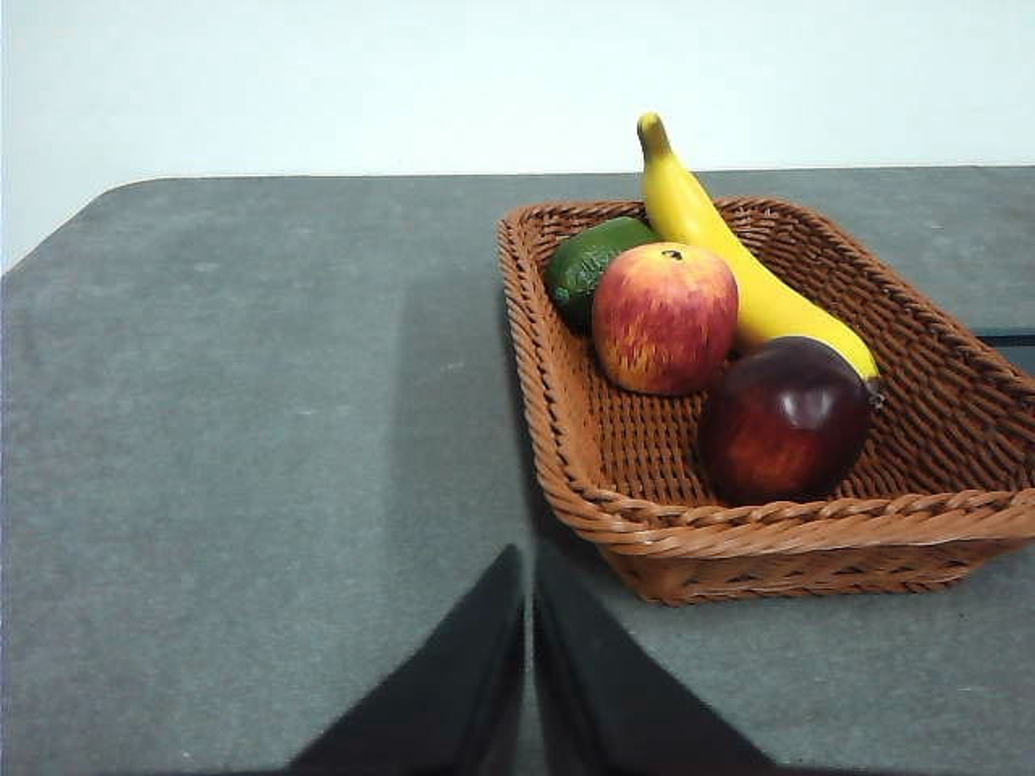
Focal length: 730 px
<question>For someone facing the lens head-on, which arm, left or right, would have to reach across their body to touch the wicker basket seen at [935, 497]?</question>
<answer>right</answer>
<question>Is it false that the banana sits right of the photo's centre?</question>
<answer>no</answer>
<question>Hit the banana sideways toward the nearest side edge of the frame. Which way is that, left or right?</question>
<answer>right</answer>
